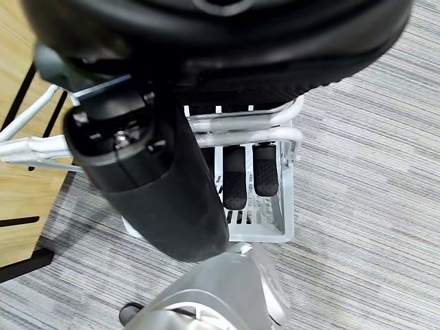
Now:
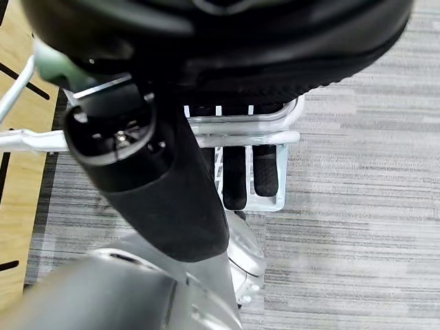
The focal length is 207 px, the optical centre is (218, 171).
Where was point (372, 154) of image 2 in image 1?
[409, 219]
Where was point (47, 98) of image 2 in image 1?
hidden
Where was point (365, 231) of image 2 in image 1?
[374, 292]
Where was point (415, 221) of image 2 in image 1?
[426, 298]
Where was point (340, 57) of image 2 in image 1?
on the gripper
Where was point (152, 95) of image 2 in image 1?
on the gripper
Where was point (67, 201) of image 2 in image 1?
hidden
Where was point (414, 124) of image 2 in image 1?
out of view
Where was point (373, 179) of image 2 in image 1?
[401, 245]
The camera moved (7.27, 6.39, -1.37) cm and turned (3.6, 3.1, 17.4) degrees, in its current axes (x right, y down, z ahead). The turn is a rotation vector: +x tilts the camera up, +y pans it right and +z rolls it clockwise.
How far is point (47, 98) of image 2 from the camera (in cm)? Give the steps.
Same point in image 1: hidden, so can't triangulate
Depth ≈ 61.1 cm
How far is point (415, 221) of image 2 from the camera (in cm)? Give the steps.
Same point in image 1: (426, 298)
Lens distortion: too large to triangulate
Depth ≈ 61.5 cm
